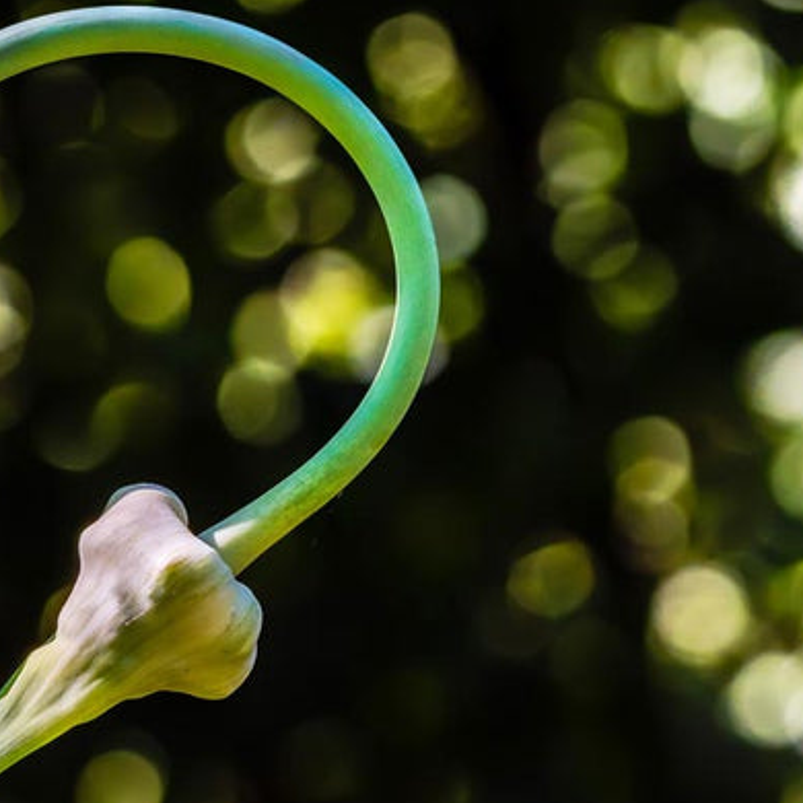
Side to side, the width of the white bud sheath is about 2.3 cm.
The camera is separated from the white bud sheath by 36.3 cm.
